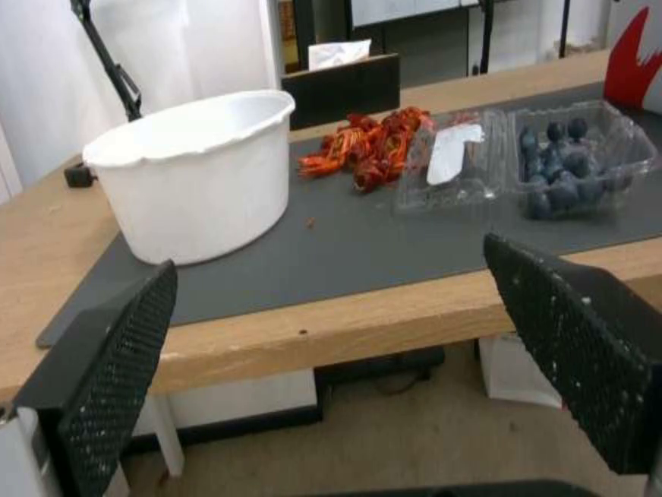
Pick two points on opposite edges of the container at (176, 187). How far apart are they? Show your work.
Real size: about 17.8 cm
Endpoints: (112, 208), (288, 153)
Size in the image = sqrt((288 - 112)^2 + (208 - 153)^2) = 184 px
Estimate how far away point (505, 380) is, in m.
1.10
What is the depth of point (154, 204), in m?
0.33
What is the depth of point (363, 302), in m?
0.28
